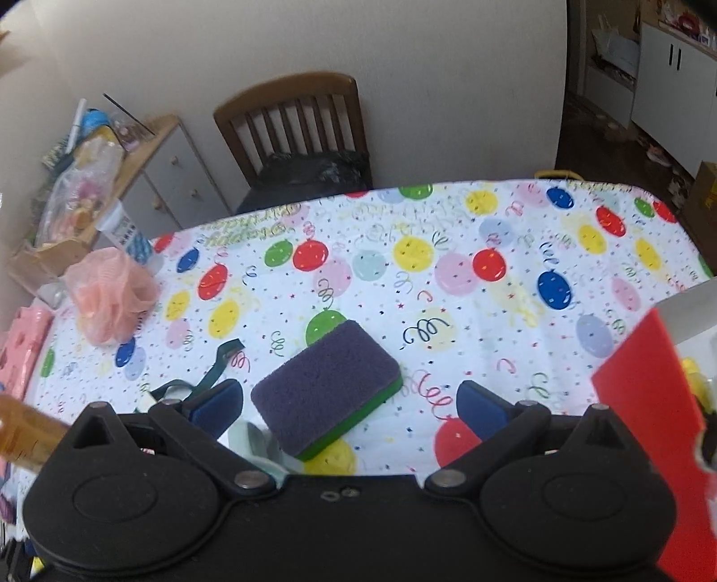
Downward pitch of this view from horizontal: 52 deg
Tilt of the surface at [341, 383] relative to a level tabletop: 4 deg
